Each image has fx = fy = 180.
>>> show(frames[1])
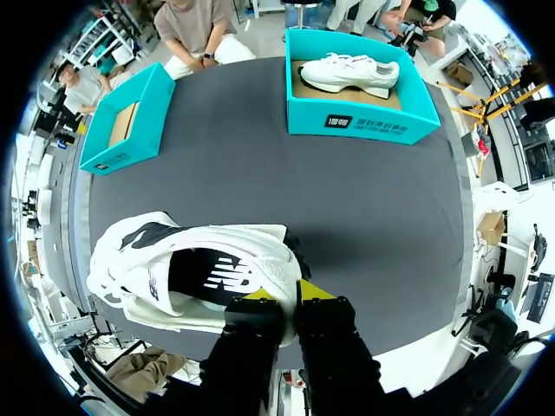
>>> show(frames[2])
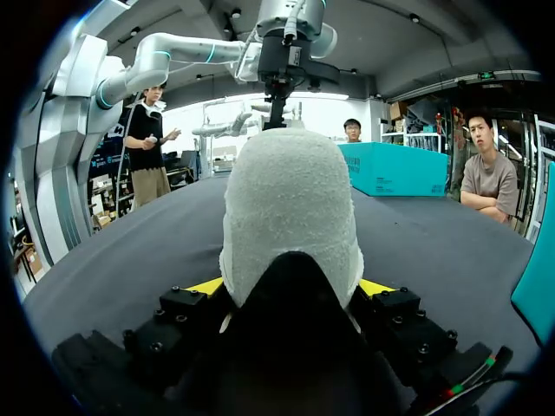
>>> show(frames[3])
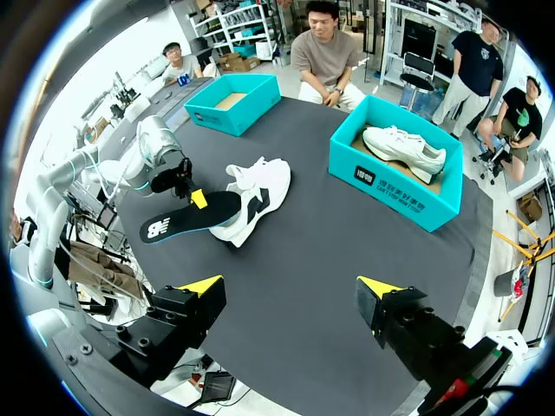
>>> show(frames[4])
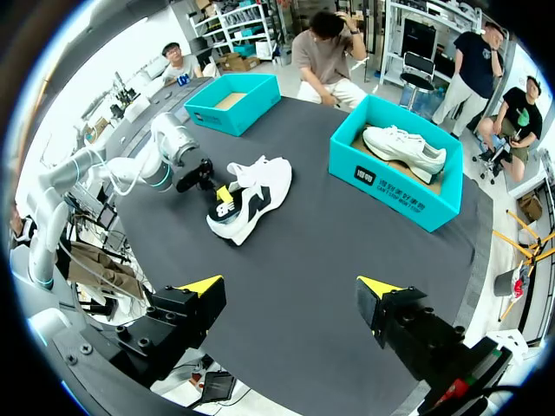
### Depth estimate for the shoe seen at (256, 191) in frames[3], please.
approximately 45.3 centimetres

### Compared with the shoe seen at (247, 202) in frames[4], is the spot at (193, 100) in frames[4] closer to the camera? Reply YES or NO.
NO

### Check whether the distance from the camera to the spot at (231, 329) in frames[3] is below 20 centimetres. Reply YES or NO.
NO

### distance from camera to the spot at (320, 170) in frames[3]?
approximately 54.8 centimetres

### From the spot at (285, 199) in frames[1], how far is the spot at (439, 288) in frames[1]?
approximately 57.0 centimetres

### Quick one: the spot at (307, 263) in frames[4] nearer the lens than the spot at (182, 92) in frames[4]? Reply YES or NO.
YES

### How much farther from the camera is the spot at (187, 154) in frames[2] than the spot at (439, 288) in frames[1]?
162.0 centimetres

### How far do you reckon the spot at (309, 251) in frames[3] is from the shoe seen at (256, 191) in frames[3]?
approximately 20.4 centimetres

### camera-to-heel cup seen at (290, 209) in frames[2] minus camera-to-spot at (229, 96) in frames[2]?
approximately -394.1 centimetres

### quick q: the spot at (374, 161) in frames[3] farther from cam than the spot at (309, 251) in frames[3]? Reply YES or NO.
NO

